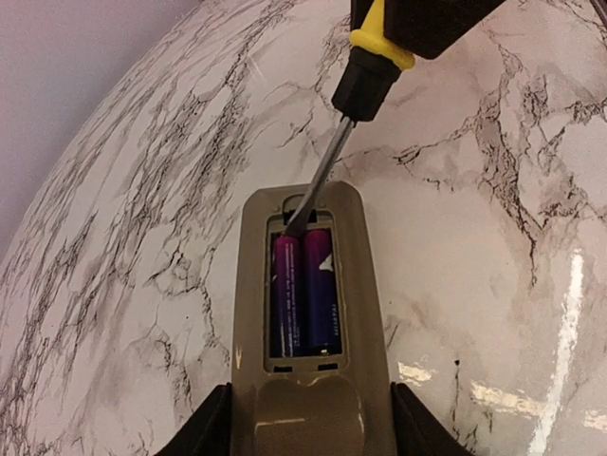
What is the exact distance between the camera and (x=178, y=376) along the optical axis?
0.439ft

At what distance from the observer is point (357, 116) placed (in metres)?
0.081

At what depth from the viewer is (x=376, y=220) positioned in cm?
13.3

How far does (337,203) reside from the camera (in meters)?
0.122

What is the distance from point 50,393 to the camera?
16.7 centimetres

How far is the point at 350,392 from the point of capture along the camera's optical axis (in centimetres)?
7.9

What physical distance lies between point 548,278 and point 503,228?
27 mm

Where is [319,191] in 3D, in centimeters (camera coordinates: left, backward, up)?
(-0.3, -10.8, 1.5)

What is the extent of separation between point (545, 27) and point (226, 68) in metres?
0.279

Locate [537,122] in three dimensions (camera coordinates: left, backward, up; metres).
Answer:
(-0.111, -0.122, 0.055)

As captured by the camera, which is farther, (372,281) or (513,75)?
(513,75)

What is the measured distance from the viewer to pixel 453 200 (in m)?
0.123

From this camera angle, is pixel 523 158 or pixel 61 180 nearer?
pixel 523 158

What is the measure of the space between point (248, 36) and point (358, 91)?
305 mm

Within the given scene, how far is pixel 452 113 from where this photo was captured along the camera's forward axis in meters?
0.145

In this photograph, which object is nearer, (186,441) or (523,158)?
(186,441)

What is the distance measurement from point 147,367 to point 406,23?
0.180 m

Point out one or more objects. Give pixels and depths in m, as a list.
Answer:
- remote control (308, 418): 0.076 m
